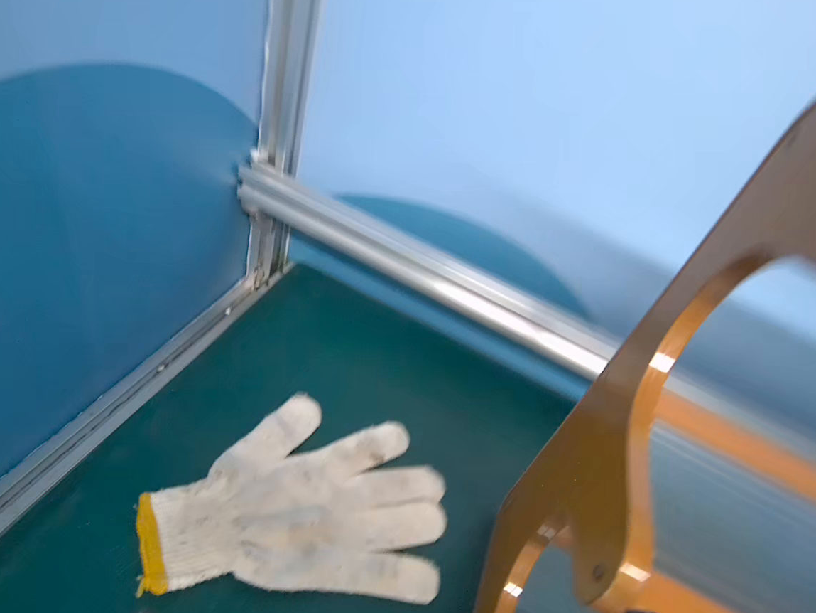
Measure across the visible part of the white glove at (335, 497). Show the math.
True span ≈ 18.7 cm
Opposite edges: (159, 491), (438, 501)
Apparent span = √((438 − 159)² + (501 − 491)²) = 279 px
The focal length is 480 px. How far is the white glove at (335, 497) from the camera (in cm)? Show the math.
Distance = focal length × true span / apparent span = 480 × 18.7 / 279 = 32.2 cm
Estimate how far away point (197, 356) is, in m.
0.390
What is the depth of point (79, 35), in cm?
25.2
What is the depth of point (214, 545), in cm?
28.9
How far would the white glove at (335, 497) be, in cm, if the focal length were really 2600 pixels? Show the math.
Distance = focal length × true span / apparent span = 2600 × 18.7 / 279 = 174.3 cm
